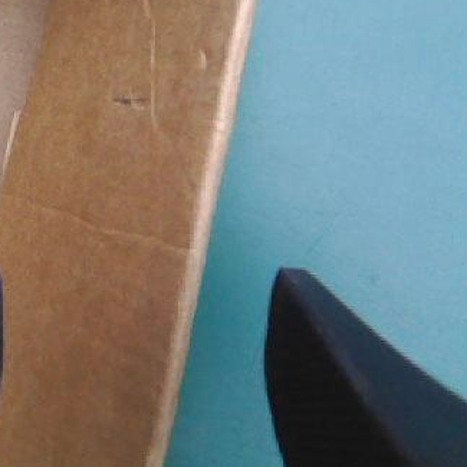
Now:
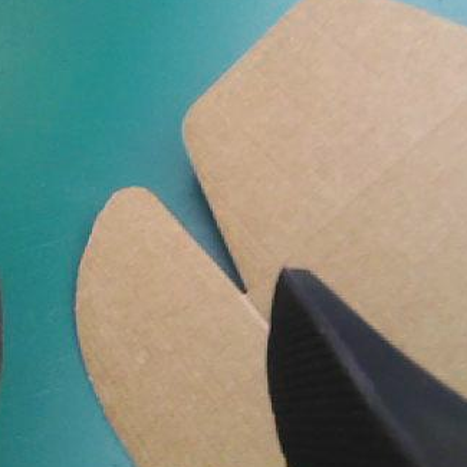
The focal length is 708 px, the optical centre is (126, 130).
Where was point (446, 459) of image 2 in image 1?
on the gripper
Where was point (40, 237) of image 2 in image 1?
out of view
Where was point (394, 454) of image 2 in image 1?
on the gripper
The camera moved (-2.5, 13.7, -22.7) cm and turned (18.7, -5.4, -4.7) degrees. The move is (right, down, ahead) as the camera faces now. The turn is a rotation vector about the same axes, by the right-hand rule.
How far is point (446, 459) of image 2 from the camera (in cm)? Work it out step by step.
Same point in image 1: it moves with the camera, so can't triangulate
Depth by eye ≈ 6.8 cm
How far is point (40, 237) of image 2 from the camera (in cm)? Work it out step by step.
Same point in image 1: out of view, so can't triangulate
Depth by eye ≈ 42.4 cm
